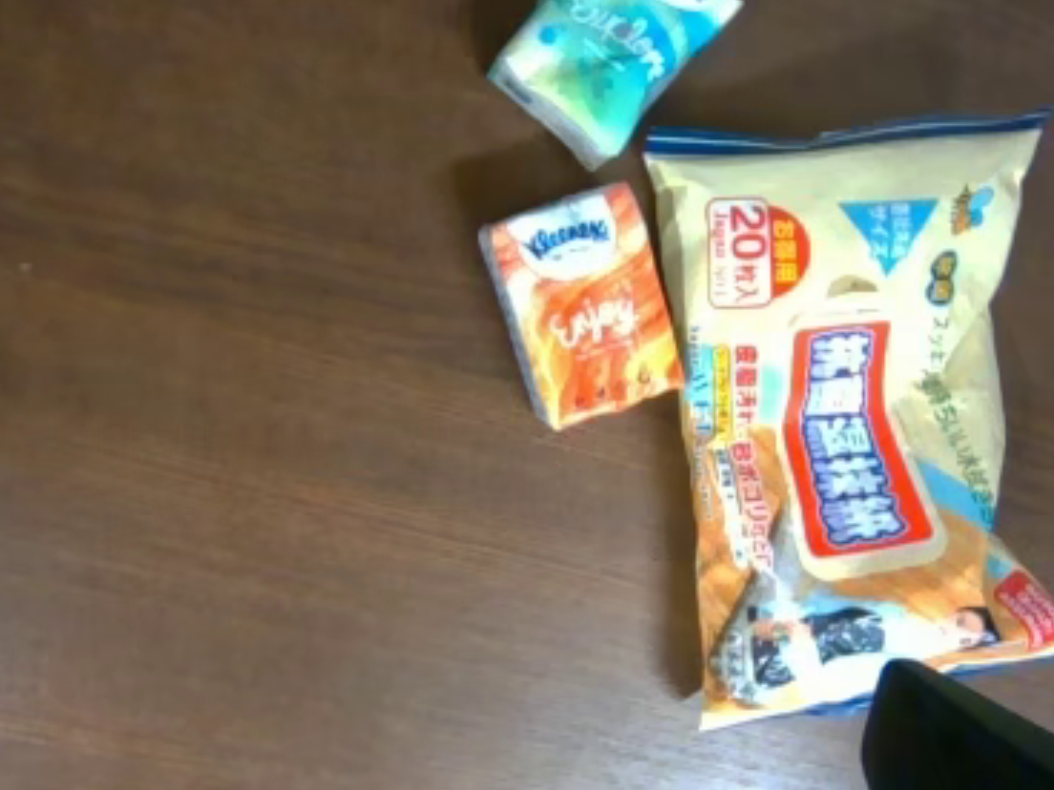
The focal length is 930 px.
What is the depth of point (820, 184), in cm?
31.8
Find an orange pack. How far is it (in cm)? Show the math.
Location: (571, 261)
Edges: (552, 203), (617, 408)
Size in pixels = √((617 - 552)² + (408 - 203)²) = 215 px
True size ≈ 7.4 cm
Depth = focal length · true size / size in pixels = 930 · 7.4 / 215 = 32.0 cm
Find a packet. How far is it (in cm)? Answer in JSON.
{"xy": [634, 7], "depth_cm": 30.8}
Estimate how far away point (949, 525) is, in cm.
32.5
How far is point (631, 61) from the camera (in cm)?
30.9
